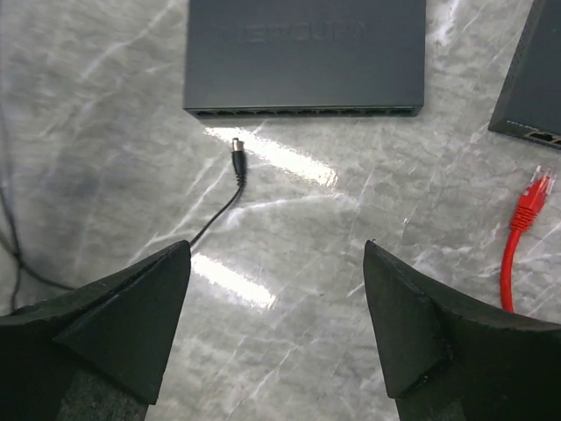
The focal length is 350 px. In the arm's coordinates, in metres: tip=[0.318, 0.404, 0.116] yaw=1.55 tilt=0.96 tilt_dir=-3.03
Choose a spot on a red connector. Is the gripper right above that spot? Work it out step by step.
Red connector: at (532, 201)
Going straight down, the gripper lands at: (306, 244)
Offset right in the picture: about 0.143 m
Offset up in the picture: about 0.027 m
Picture right, in the arm's axes = (cos(yaw), sin(yaw)) = (cos(1.55), sin(1.55)) = (0.021, 1.000)
Picture up, in the arm's axes = (-sin(yaw), cos(yaw)) = (-1.000, 0.021)
Move = offset right * picture right + offset up * picture up = 0.143 * (0.021, 1.000) + 0.027 * (-1.000, 0.021) = (-0.024, 0.144) m
New position = tip + move = (0.318, 0.404) + (-0.024, 0.144) = (0.294, 0.548) m
Length of the move = sqrt((-0.024)^2 + 0.144^2) = 0.146 m
Lined up (within 0.02 m)? 0.146 >= 0.02, so no
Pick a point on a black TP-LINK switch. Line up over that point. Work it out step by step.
Black TP-LINK switch: at (266, 57)
Going straight down, the gripper lands at: (306, 244)
Offset right in the picture: about -0.022 m
Offset up in the picture: about 0.124 m
Picture right, in the arm's axes = (cos(yaw), sin(yaw)) = (cos(1.55), sin(1.55)) = (0.021, 1.000)
Picture up, in the arm's axes = (-sin(yaw), cos(yaw)) = (-1.000, 0.021)
Move = offset right * picture right + offset up * picture up = -0.022 * (0.021, 1.000) + 0.124 * (-1.000, 0.021) = (-0.124, -0.019) m
New position = tip + move = (0.318, 0.404) + (-0.124, -0.019) = (0.194, 0.385) m
Length of the move = sqrt((-0.124)^2 + (-0.019)^2) = 0.125 m
Already lined up (within 0.02 m)? 0.125 >= 0.02, so no
